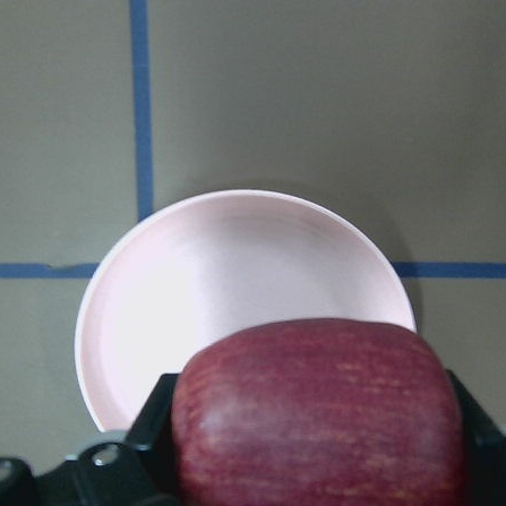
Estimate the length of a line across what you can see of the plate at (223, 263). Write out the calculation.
True span ≈ 17.6 cm
Edges: (75, 341), (369, 240)
Span in pixels = √((369 - 75)² + (341 - 240)²) = 311 px
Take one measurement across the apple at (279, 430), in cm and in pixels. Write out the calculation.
True span ≈ 6.3 cm
Edges: (172, 430), (461, 430)
Span in pixels = 461 - 172 = 289 px
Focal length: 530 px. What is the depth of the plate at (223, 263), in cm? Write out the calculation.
Depth = focal length · true span / span in pixels = 530 · 17.6 / 311 = 30.0 cm
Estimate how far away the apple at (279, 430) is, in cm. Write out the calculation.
Depth = focal length · true span / span in pixels = 530 · 6.3 / 289 = 11.6 cm
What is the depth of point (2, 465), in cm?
10.2
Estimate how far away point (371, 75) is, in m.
0.295
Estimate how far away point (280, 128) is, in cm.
30.3
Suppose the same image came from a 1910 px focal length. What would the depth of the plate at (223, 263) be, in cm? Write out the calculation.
Depth = focal length · true span / span in pixels = 1910 · 17.6 / 311 = 108.1 cm
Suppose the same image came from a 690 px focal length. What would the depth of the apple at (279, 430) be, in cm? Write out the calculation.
Depth = focal length · true span / span in pixels = 690 · 6.3 / 289 = 15.0 cm
